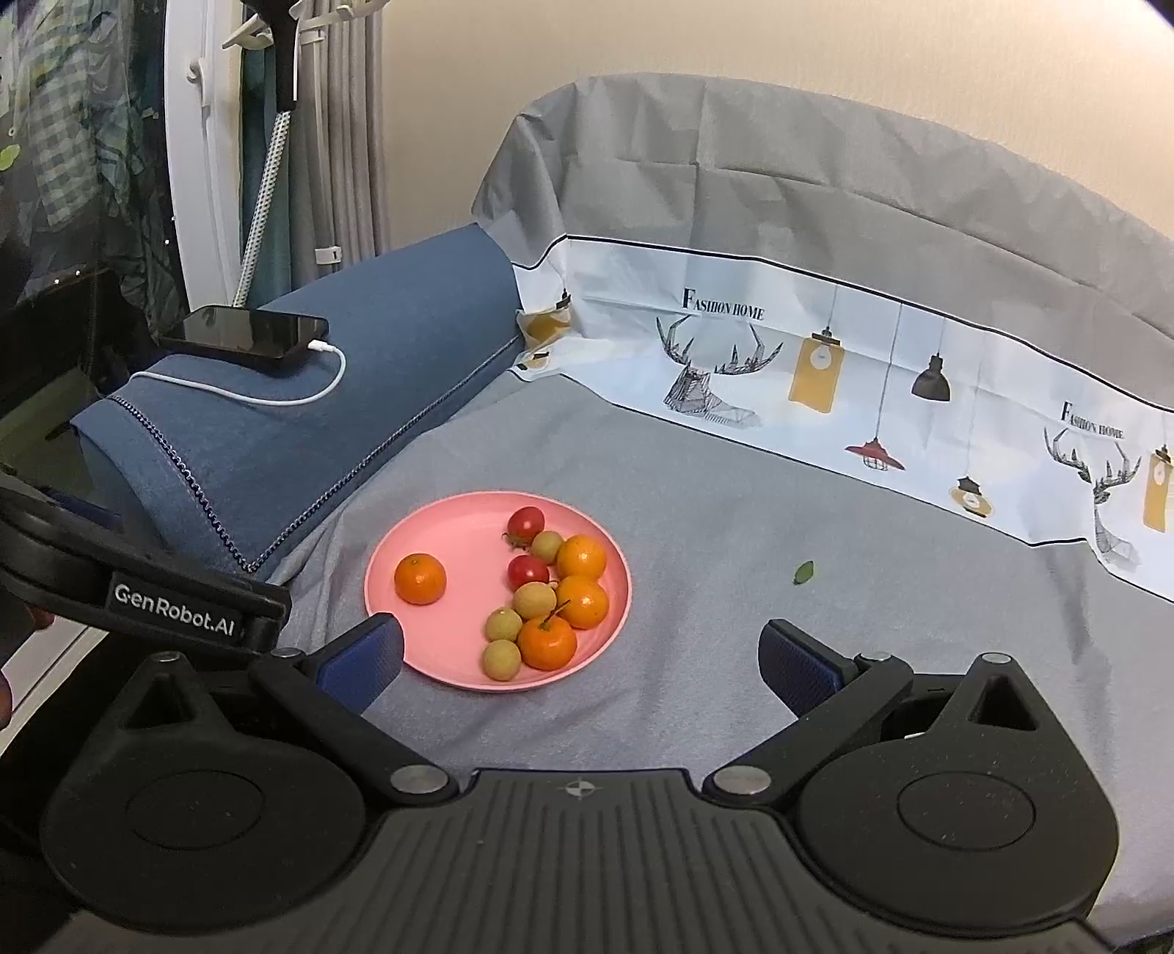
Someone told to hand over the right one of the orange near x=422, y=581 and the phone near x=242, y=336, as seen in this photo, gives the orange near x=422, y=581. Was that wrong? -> no
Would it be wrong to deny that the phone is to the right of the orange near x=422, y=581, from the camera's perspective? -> no
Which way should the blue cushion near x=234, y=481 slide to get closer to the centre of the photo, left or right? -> right
